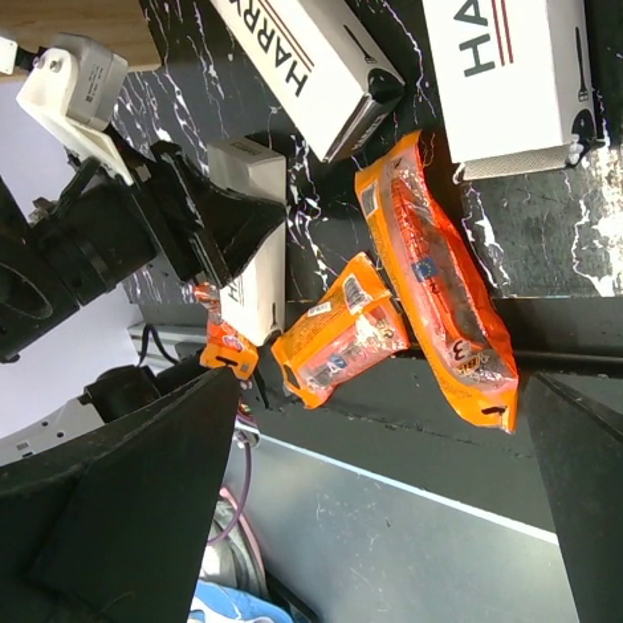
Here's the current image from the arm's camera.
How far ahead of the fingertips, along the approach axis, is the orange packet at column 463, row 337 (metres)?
Close to 0.10 metres.
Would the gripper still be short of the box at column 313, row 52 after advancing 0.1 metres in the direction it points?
Yes.
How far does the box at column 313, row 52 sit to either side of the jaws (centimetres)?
It's 3 centimetres to the left.
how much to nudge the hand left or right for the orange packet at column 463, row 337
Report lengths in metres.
Estimate: 0.05 metres to the right.
